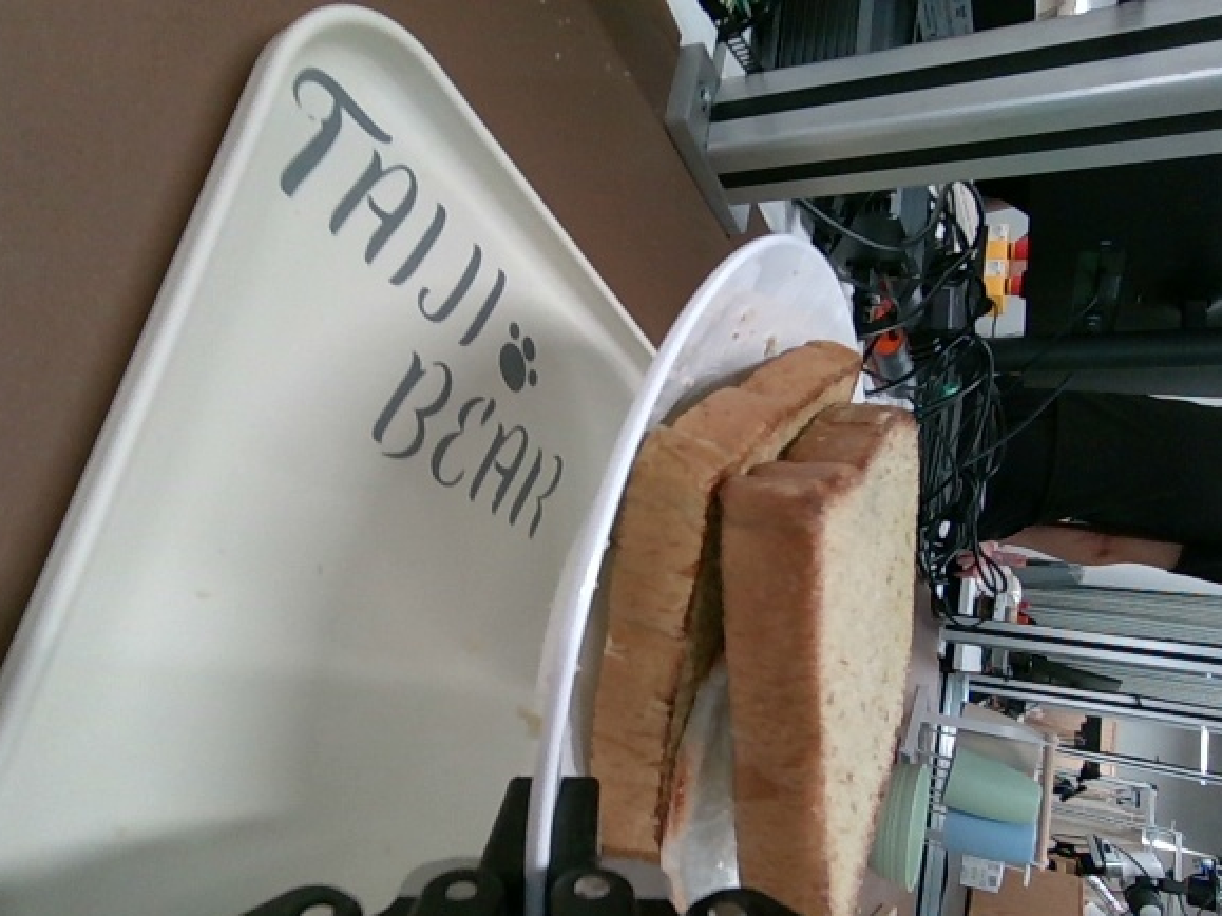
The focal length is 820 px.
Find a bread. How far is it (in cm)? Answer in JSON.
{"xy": [665, 632], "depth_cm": 14.9}
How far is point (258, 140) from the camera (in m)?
0.162
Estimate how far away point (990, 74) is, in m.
0.298
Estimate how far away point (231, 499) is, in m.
0.163
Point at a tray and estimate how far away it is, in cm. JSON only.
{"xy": [266, 691], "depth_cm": 17.3}
